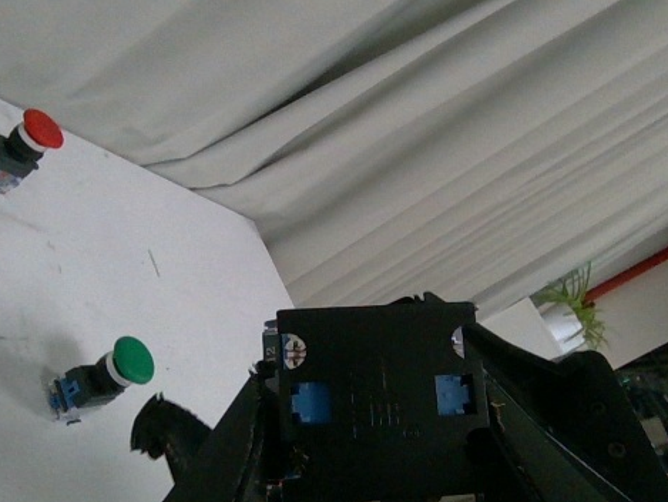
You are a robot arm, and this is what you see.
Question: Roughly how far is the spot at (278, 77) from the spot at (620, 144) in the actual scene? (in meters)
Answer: Approx. 0.93 m.

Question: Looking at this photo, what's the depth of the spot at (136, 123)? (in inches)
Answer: Approx. 26 in.

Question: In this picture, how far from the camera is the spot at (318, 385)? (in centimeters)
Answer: Approx. 9 cm.

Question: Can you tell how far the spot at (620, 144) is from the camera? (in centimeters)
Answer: Approx. 129 cm.

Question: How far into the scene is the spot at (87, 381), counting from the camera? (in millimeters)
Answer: Approx. 395 mm.

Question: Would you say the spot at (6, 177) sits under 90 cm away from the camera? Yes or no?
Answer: Yes.

